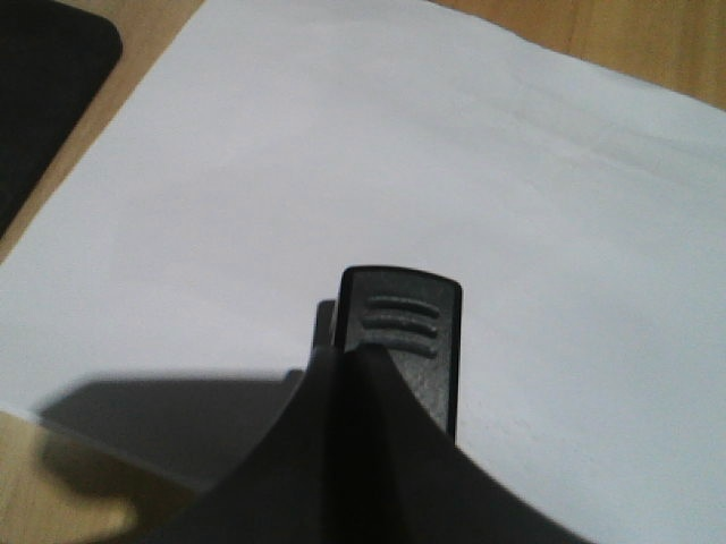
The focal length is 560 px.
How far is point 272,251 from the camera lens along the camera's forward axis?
0.201m

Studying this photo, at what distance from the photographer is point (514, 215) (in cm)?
21.4

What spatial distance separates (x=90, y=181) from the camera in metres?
0.204

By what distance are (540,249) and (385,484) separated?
0.158m

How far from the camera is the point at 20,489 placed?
6.61 inches

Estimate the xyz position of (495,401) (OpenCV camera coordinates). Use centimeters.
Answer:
(5.0, 5.2, 19.2)

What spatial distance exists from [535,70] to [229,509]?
0.735ft

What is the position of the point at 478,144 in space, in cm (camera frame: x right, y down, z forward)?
(5.2, -4.2, 22.4)

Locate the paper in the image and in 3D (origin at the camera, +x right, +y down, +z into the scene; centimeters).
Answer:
(454,149), at (4.2, -4.0, 22.3)

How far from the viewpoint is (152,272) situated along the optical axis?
0.194 meters

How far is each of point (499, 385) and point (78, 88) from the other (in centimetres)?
18.7

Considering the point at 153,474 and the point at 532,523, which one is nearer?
the point at 532,523

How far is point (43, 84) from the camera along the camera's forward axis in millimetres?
209

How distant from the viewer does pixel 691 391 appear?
19.5 centimetres

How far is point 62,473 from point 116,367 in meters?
0.033

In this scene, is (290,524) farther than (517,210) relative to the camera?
No

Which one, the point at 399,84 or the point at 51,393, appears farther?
the point at 399,84

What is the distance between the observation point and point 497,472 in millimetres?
184
